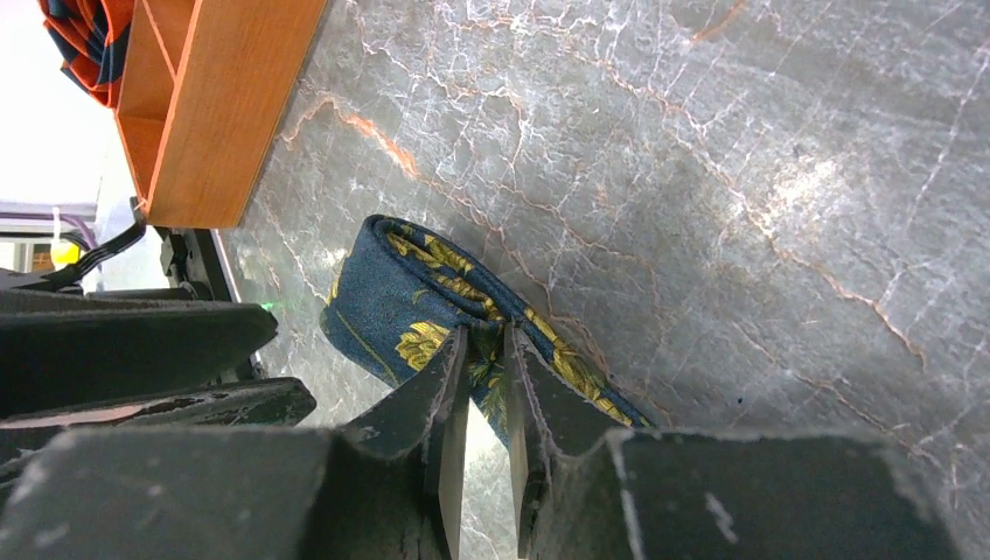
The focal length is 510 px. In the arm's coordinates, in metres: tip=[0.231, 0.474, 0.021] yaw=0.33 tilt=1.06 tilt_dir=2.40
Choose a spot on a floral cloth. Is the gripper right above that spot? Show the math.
Floral cloth: pixel (413, 288)
Spot straight below the gripper: (487, 338)
Gap right in the image ≈ -0.015 m
Gap up in the image ≈ 0.015 m
Image right, in the arm's axes = (cos(yaw), sin(yaw)) = (cos(0.33), sin(0.33)) = (0.946, 0.324)
Image up, in the arm's axes = (-sin(yaw), cos(yaw)) = (-0.324, 0.946)
Move = gap right × image right + gap up × image up = -0.015 × (0.946, 0.324) + 0.015 × (-0.324, 0.946) = (-0.019, 0.009) m
Goal = tip + move = (0.231, 0.474) + (-0.019, 0.009) = (0.212, 0.483) m
Distance to move = √((-0.019)² + 0.009²) = 0.021 m
Lined up (within 0.02 m)? 0.021 ≥ 0.02, so no
